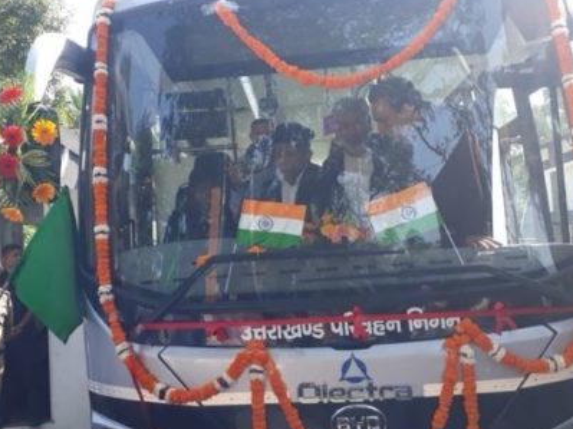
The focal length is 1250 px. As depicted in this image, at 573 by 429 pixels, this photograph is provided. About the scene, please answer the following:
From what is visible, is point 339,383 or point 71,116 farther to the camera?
point 71,116

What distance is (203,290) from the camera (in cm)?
546

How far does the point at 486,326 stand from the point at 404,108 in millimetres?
1089

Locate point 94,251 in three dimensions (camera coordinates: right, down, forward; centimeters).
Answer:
(-91, 18, 585)

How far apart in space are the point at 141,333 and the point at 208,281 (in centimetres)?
40

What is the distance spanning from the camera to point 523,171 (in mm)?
5786

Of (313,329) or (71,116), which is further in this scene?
(71,116)

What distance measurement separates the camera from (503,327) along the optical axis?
535 centimetres

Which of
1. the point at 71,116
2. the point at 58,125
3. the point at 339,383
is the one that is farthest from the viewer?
the point at 71,116

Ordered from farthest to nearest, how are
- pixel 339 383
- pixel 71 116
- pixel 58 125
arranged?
pixel 71 116
pixel 58 125
pixel 339 383

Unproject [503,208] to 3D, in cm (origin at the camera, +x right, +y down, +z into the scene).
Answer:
(98, -3, 568)

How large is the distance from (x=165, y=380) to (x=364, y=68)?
1.68 m

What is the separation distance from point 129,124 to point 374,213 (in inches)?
49.4

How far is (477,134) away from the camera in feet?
18.7

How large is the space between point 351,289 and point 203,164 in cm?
98

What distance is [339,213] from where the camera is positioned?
558cm

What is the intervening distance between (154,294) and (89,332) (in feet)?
1.68

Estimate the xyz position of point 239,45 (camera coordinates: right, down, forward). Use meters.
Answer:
(-0.22, -0.79, 5.82)

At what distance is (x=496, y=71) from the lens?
577 centimetres

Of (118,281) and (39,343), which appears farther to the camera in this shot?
(39,343)

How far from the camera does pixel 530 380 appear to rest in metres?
5.36

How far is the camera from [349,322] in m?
5.31

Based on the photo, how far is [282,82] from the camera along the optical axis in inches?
227
